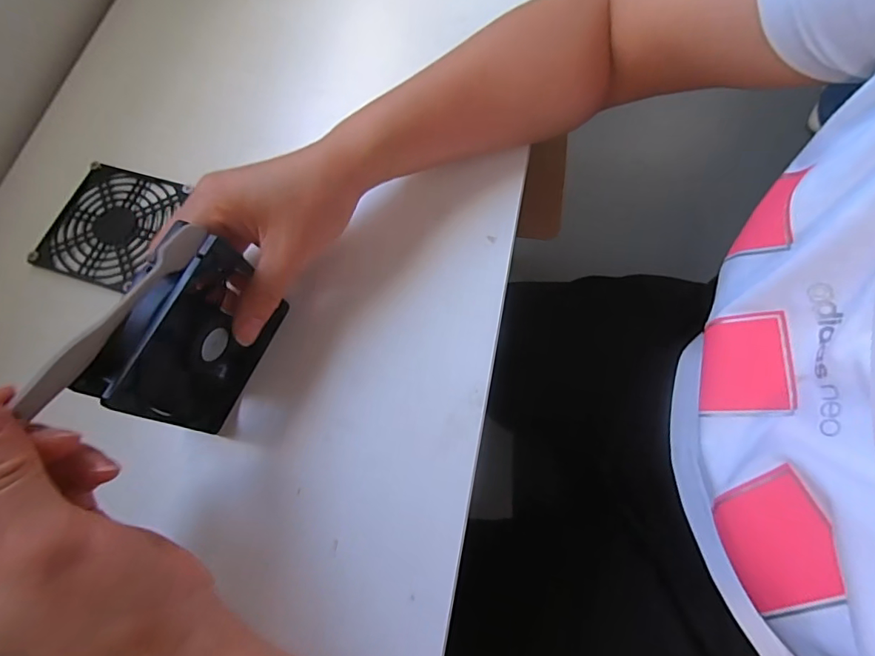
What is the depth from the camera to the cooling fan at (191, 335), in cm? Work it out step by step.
Edges: (240, 252), (112, 410)
Real span across the line of sight ≈ 10.9 cm
Span in the image = √((240 − 112)² + (410 − 252)²) = 203 px
Focal length ≈ 460 px
Distance from the camera = focal length × real span ÷ span in the image = 460 × 10.9 ÷ 203 = 24.7 cm
